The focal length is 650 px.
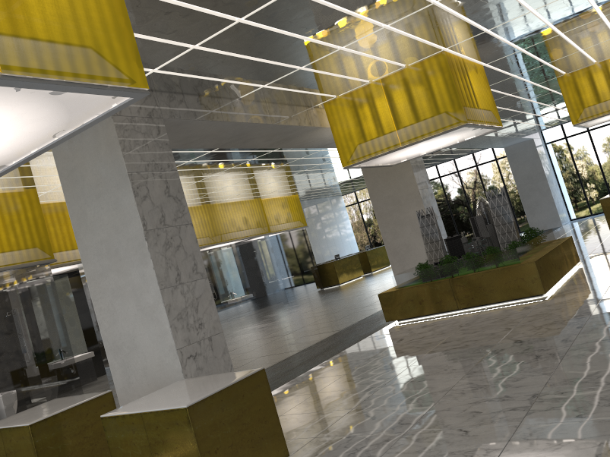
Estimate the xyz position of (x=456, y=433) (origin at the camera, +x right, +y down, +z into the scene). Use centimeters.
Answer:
(158, 222, 759)

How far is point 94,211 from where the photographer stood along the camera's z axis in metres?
10.8

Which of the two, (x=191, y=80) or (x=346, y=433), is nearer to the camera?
(x=346, y=433)

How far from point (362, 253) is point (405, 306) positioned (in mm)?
27674

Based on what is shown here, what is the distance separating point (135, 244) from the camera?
10.4m

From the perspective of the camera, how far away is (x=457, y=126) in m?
16.0

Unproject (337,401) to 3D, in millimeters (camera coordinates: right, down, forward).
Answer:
(460, 2653, 10270)

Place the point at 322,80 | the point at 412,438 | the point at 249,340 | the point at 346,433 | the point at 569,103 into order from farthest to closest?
the point at 569,103
the point at 249,340
the point at 322,80
the point at 346,433
the point at 412,438

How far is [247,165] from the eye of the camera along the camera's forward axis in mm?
23272

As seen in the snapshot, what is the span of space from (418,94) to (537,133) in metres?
30.3

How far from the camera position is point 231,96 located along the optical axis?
13741 millimetres

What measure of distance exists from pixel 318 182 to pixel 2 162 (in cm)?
3035

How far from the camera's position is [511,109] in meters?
30.7

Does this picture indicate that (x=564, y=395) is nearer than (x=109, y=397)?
Yes

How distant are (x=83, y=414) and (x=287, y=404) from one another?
12.1 ft

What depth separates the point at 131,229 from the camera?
1043 cm

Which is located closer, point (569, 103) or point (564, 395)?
point (564, 395)

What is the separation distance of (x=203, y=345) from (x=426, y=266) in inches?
326

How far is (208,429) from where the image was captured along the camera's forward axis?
651cm

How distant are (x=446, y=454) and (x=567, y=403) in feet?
5.54

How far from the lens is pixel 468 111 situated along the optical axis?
16191 mm

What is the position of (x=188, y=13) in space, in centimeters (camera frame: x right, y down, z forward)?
(-157, -296, 884)

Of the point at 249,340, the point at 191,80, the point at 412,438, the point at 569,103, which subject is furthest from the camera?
the point at 569,103
